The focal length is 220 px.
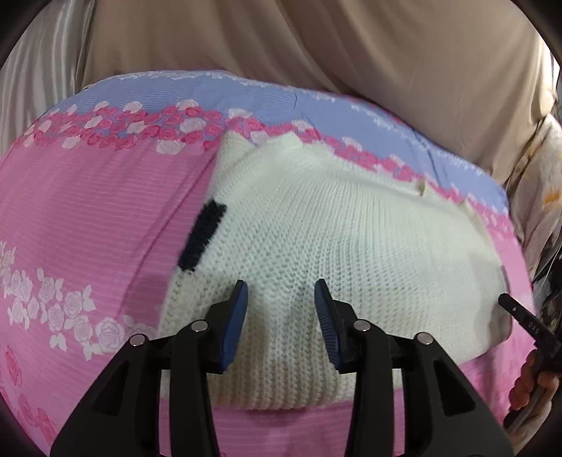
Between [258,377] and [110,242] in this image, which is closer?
[258,377]

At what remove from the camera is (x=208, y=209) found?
13.4cm

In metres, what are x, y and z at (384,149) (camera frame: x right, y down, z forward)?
(0.200, -0.156, 0.359)

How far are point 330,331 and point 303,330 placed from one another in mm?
38

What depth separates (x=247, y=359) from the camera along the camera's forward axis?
10.2cm

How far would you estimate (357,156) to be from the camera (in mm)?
313

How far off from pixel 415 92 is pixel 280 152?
477 mm

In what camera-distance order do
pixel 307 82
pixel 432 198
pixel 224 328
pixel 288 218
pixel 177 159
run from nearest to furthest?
1. pixel 224 328
2. pixel 288 218
3. pixel 177 159
4. pixel 432 198
5. pixel 307 82

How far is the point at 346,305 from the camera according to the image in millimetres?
93

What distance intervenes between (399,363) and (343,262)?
91mm

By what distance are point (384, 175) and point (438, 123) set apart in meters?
0.397

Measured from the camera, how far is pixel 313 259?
145 millimetres

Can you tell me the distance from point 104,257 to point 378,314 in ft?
0.700

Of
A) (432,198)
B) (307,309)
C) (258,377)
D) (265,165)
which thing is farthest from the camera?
(432,198)

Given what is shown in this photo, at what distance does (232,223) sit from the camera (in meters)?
0.138

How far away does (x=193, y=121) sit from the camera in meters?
0.260

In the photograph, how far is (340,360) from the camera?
0.065m

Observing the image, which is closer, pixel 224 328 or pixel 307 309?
pixel 224 328

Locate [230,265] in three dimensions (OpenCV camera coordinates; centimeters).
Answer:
(-2.9, 2.1, 12.4)

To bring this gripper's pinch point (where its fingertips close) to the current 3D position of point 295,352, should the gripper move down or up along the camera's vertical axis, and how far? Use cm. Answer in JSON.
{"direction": "down", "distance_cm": 3.4}

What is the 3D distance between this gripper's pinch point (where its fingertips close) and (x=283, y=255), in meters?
0.021

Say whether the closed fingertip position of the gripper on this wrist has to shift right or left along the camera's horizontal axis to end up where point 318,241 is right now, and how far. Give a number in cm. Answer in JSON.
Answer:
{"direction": "right", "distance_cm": 2.8}

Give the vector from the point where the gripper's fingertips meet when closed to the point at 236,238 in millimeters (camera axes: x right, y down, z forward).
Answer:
(-27, -30, 4)

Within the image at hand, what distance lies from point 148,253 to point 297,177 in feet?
0.475

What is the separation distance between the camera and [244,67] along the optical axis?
1.459ft

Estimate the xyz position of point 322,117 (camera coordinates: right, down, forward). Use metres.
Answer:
(0.077, -0.204, 0.349)

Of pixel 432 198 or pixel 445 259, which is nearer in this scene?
pixel 445 259
